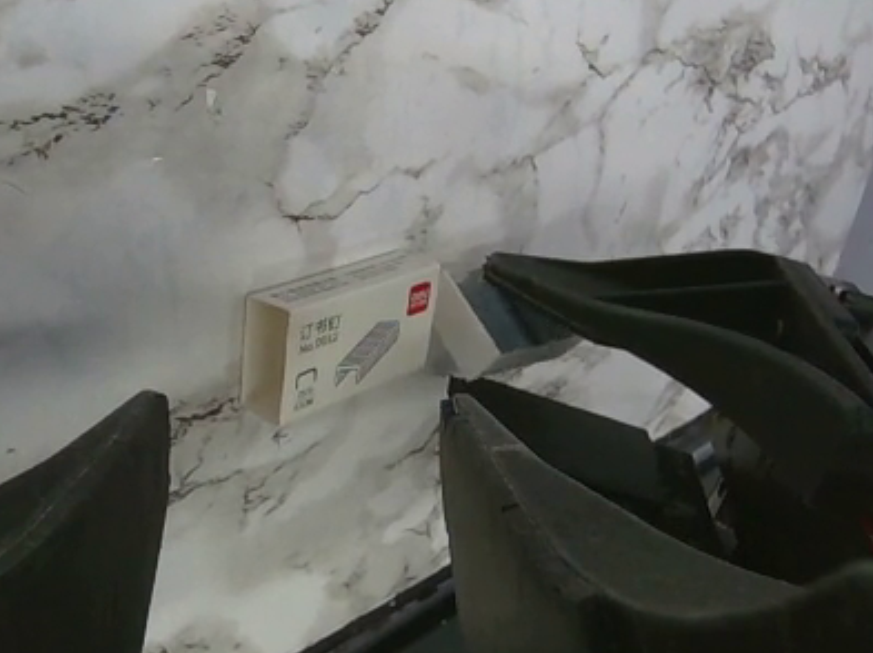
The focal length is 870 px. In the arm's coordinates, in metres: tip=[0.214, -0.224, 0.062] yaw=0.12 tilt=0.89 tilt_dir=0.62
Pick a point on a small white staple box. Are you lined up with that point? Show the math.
Small white staple box: pixel (332, 334)
Going straight down, the gripper lands at: (131, 314)
Error right in the picture: about 0.043 m
Error up in the picture: about -0.017 m
Picture right, in the arm's axes = (cos(yaw), sin(yaw)) = (cos(0.12), sin(0.12)) = (0.993, 0.120)
Picture up, in the arm's axes = (-sin(yaw), cos(yaw)) = (-0.120, 0.993)
Move = error right * picture right + error up * picture up = 0.043 * (0.993, 0.120) + (-0.017) * (-0.120, 0.993) = (0.045, -0.012) m
New position = tip + move = (0.214, -0.224) + (0.045, -0.012) = (0.259, -0.236) m
Distance to move = sqrt(0.045^2 + (-0.012)^2) = 0.047 m
Lined up (within 0.02 m)? 0.047 >= 0.02, so no
